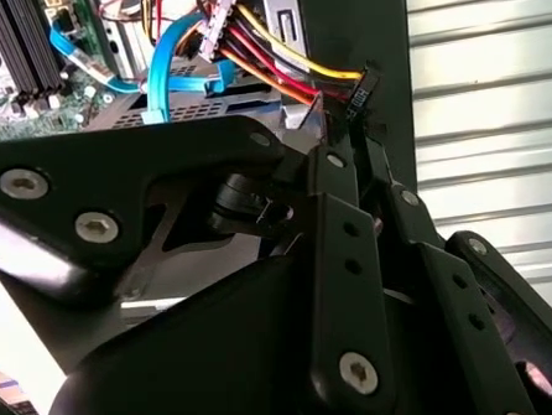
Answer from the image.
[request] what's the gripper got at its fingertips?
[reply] it's at a black connector on the end of some coloured wires.
[request] Which one is deeper in the image, the point at x=157, y=302 or the point at x=501, y=367? Return JSON.
[reply] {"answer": "point at x=157, y=302"}
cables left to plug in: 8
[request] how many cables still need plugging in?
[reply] there are 8 cables left to plug in.
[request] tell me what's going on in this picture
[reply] a black gripper is reaching into what looks like an open computer, with a green circuit board, blue cables and coloured wires, next to a pale slatted surface.
[request] quick check: the point at x=63, y=211 or the small black plug seen at x=360, y=91 closer to cam? Return JSON.
[reply] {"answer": "point at x=63, y=211"}
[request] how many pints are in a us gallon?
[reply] 8 pints
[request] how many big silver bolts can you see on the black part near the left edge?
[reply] there are two big silver bolts there.
